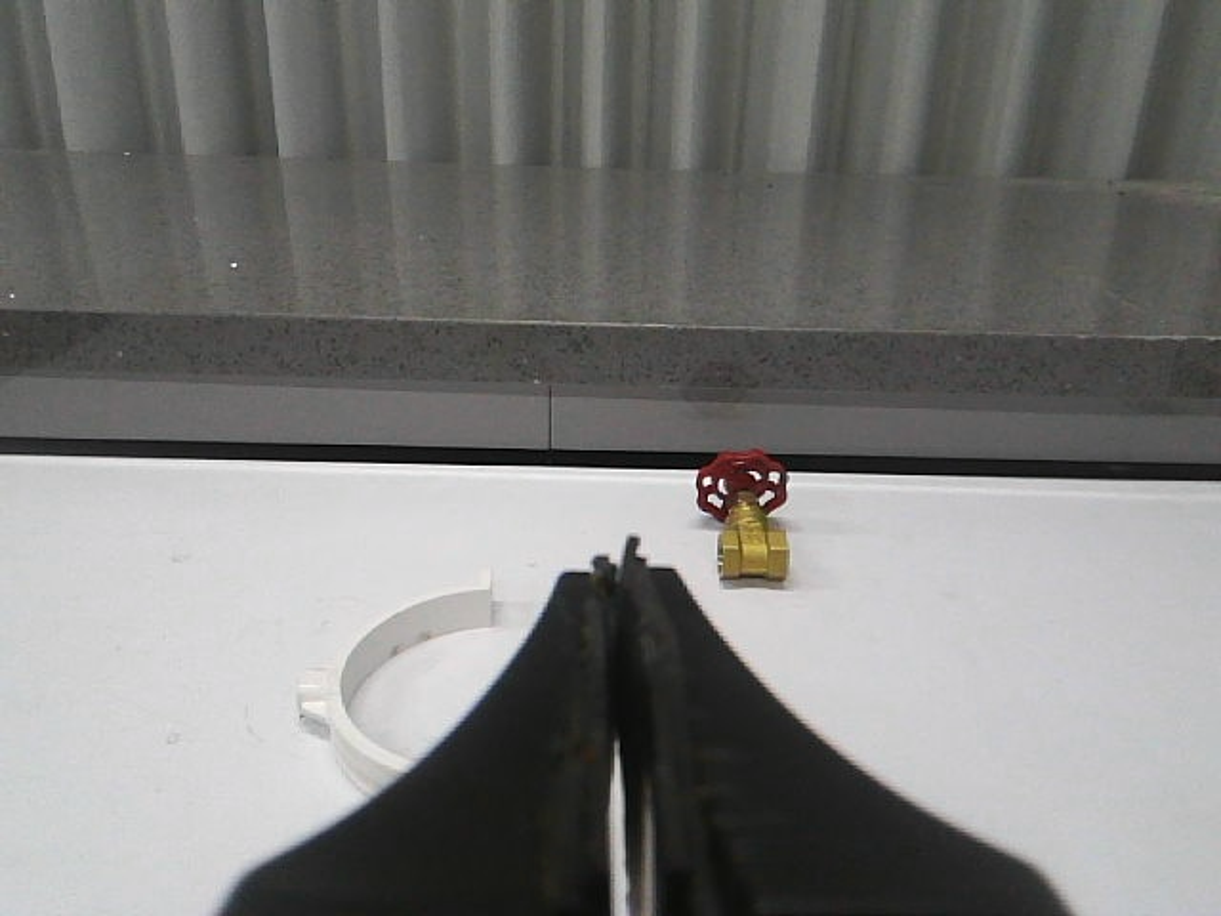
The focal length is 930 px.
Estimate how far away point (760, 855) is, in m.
0.06
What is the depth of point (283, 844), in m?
0.33
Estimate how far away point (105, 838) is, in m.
0.33
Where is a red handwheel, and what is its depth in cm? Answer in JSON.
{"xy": [735, 472], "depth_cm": 51.9}
